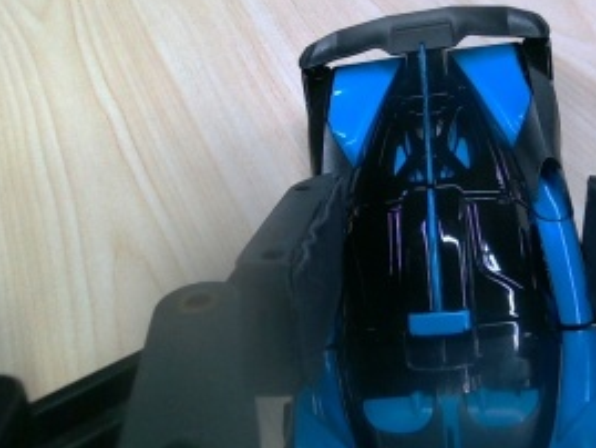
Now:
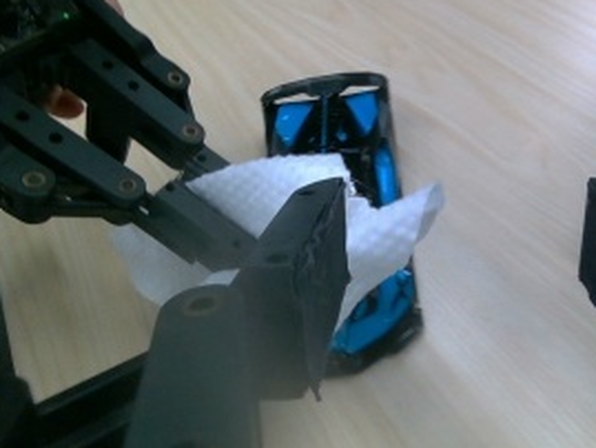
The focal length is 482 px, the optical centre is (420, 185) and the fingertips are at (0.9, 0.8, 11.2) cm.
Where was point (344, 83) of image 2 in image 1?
[457, 28]
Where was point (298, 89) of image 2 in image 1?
[369, 40]
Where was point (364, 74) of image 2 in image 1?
[496, 10]
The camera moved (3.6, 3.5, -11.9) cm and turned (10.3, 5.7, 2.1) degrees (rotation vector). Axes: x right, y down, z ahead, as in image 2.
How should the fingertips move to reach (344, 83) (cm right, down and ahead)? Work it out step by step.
In image 1: (457, 28)
Lens distortion: small
Without the rotation = (457, 28) rotated by (-10.3, -5.7, -2.1) degrees = (404, 119)
Shift in x = 404 - 344 = 60 px
Pixels from centre = 404 - 420 = -16 px
Depth = (focal length * move right - pixels from centre * move ahead) / shift = (482 * 3.6 - (-16) * (-11.9)) / 60 = (1735.2 - 190.4) / 60 = 1544.8 / 60 = 25.7 cm
Right of the camera = (x - centre x) * depth / focal length = (344 - 420) * 25.7 / 482 = -4.1 cm
Down from the camera = (y - centre y) * depth / focal length = (83 - 185) * 25.7 / 482 = -5.4 cm
Offset = (right, down, depth) - fingertips = (-4.1, -5.4, 25.7) - (0.9, 0.8, 11.2) = (-5.0, -6.2, 14.5) cm
Between the fingers? no
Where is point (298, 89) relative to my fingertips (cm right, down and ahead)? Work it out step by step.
In image 1: (369, 40)
Lens distortion: small
Without the rotation = (369, 40) rotated by (-10.3, -5.7, -2.1) degrees = (319, 132)
Shift in y = 132 - 89 = 43 px
Pixels from centre = 132 - 185 = -53 px
Depth = (focal length * move down - pixels from centre * move ahead) / shift = (482 * 3.5 - (-53) * (-11.9)) / 43 = (1687 - 630.7) / 43 = 1056.3 / 43 = 24.6 cm
Right of the camera = (x - centre x) * depth / focal length = (298 - 420) * 24.6 / 482 = -6.2 cm
Down from the camera = (y - centre y) * depth / focal length = (89 - 185) * 24.6 / 482 = -4.9 cm
Offset = (right, down, depth) - fingertips = (-6.2, -4.9, 24.6) - (0.9, 0.8, 11.2) = (-7.1, -5.7, 13.4) cm
Between the fingers? no
